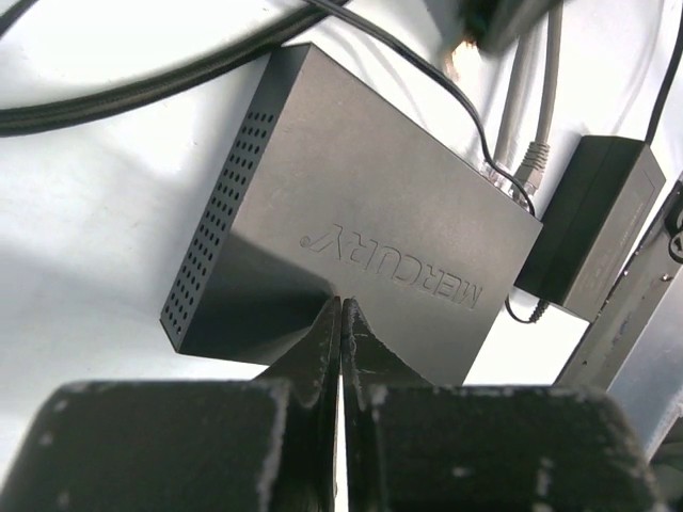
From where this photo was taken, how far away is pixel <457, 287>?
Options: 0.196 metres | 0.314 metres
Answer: 0.196 metres
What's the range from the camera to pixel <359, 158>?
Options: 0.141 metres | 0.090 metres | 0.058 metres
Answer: 0.141 metres
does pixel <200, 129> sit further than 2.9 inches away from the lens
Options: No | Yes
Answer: Yes
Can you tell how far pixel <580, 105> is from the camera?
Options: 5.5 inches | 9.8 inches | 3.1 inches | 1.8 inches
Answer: 9.8 inches
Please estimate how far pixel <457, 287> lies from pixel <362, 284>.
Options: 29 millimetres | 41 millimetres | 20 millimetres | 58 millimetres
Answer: 58 millimetres
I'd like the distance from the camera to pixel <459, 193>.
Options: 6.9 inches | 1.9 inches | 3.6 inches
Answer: 6.9 inches
